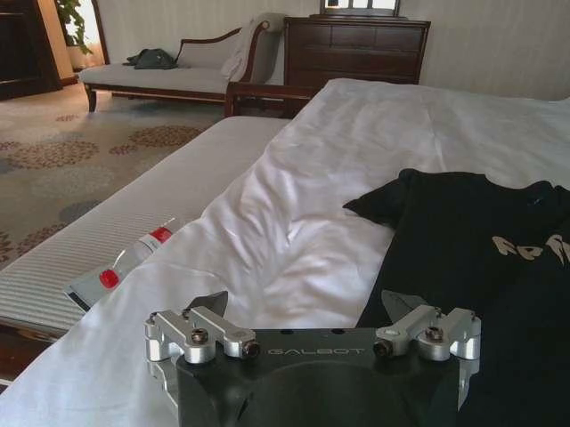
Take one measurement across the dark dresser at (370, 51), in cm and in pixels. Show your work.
Actual size ≈ 111.9 cm
Edges: (285, 51), (423, 51)
Size in the image = 423 − 285 = 138 px
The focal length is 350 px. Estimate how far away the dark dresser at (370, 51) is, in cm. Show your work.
Depth = focal length × actual size ÷ size in the image = 350 × 111.9 ÷ 138 = 283.8 cm
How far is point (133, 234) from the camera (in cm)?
81.3
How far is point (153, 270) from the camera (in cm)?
40.8
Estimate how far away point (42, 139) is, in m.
2.69
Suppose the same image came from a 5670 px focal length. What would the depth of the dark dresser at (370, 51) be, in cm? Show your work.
Depth = focal length × actual size ÷ size in the image = 5670 × 111.9 ÷ 138 = 4597.6 cm
